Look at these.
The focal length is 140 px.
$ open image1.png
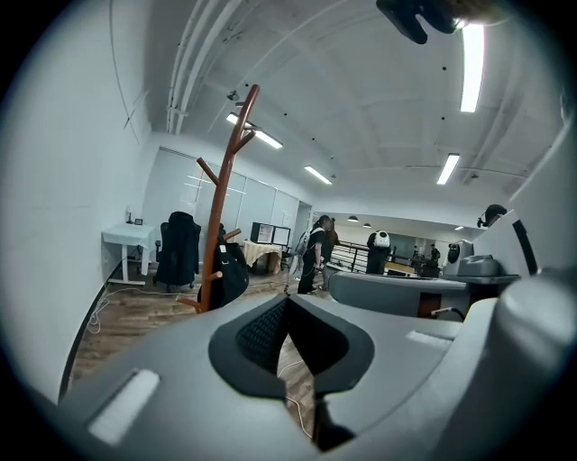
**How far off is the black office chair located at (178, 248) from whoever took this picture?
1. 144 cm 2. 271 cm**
1. 144 cm

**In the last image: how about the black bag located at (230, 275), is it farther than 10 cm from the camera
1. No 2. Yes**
2. Yes

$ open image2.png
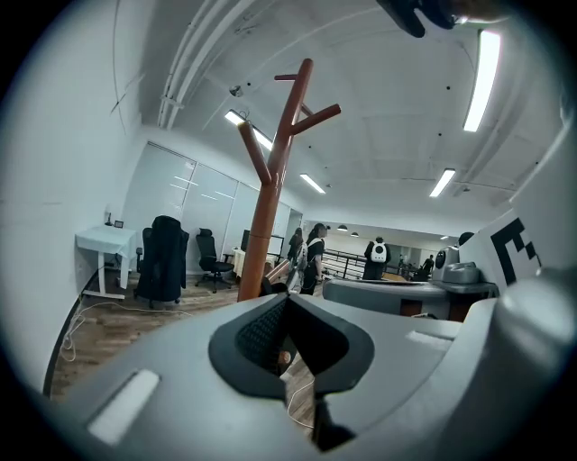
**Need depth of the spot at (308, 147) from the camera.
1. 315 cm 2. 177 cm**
1. 315 cm

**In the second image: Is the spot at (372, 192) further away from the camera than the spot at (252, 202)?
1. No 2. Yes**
2. Yes

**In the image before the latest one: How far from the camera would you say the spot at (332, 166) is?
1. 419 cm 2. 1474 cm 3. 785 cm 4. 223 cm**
1. 419 cm

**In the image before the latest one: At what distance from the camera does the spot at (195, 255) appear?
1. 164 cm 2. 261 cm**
1. 164 cm

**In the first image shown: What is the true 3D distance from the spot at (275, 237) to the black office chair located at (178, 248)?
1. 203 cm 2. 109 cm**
1. 203 cm

